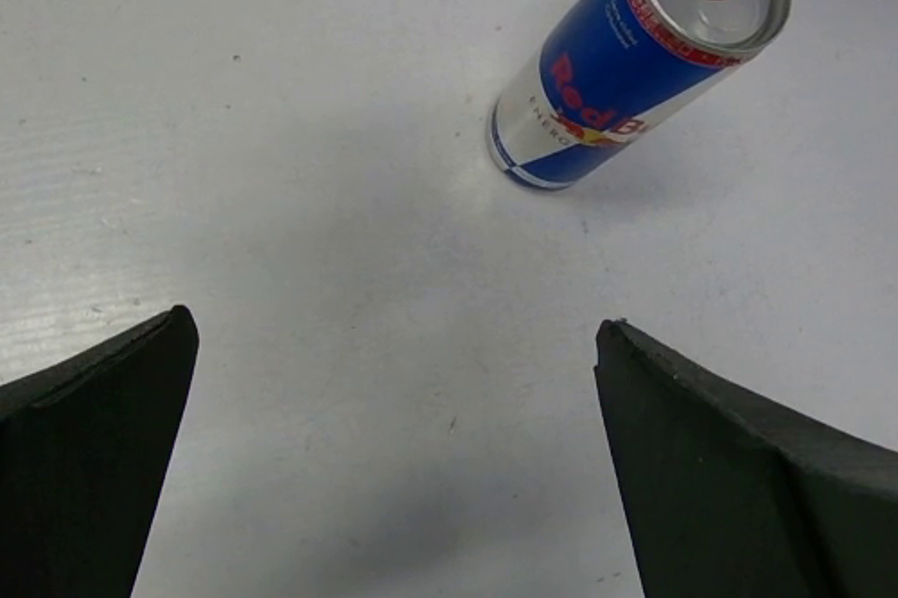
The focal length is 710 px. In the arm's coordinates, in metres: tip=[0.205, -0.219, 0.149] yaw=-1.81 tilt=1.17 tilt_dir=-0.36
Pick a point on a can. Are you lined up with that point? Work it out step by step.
Can: at (688, 0)
Going straight down, the gripper lands at: (311, 381)
Gap right in the image ≈ 0.085 m
Gap up in the image ≈ 0.100 m
Image right, in the arm's axes = (cos(yaw), sin(yaw)) = (cos(-1.81), sin(-1.81)) = (-0.237, -0.972)
Image up, in the arm's axes = (-sin(yaw), cos(yaw)) = (0.972, -0.237)
Move = gap right × image right + gap up × image up = 0.085 × (-0.237, -0.972) + 0.100 × (0.972, -0.237) = (0.077, -0.106) m
New position = tip + move = (0.205, -0.219) + (0.077, -0.106) = (0.282, -0.325) m
Length of the move = √(0.077² + (-0.106)²) = 0.131 m
Lined up (within 0.02 m)? 0.131 ≥ 0.02, so no
